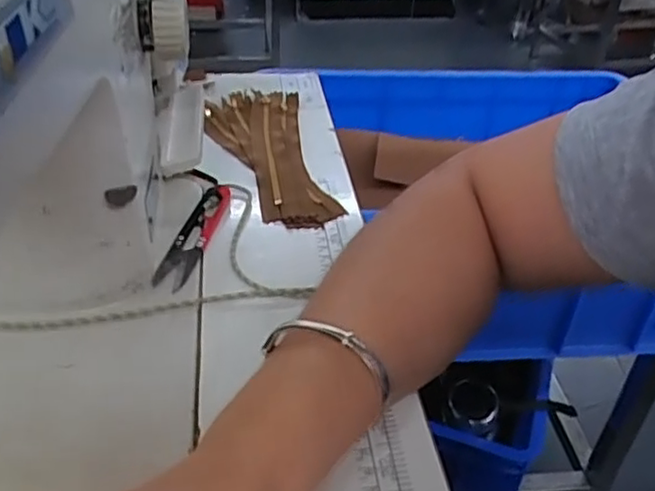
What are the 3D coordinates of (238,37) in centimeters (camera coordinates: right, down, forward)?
(-31.5, -73.7, 230.4)

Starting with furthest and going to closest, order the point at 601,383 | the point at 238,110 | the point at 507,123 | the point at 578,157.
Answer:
the point at 601,383, the point at 507,123, the point at 238,110, the point at 578,157

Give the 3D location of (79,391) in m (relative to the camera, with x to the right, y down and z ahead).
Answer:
(-0.124, 0.073, 0.327)

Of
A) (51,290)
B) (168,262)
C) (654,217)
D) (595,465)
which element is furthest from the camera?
(595,465)

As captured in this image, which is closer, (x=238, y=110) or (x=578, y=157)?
(x=578, y=157)

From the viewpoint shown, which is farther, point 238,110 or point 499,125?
point 499,125

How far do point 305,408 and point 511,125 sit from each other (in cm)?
69.7

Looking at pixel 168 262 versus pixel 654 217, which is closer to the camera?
pixel 654 217

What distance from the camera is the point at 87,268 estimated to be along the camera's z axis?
0.36m

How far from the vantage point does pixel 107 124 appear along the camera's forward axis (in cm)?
31.2

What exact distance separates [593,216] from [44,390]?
0.936ft

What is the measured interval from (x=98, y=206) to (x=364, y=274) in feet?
0.47

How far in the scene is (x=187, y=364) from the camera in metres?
0.34

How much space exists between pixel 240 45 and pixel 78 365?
6.907 feet

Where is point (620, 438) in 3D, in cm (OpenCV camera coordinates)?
(40.9, 26.9, 90.9)

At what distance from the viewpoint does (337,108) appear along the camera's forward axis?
867 millimetres

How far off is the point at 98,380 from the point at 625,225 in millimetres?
268

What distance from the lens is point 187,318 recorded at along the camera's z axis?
0.37 metres

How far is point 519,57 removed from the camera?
2.57 meters

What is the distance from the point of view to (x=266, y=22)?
230.3 cm

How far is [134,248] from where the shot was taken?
0.38 meters

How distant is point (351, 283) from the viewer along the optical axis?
31.1 cm

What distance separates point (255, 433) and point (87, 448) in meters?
0.10
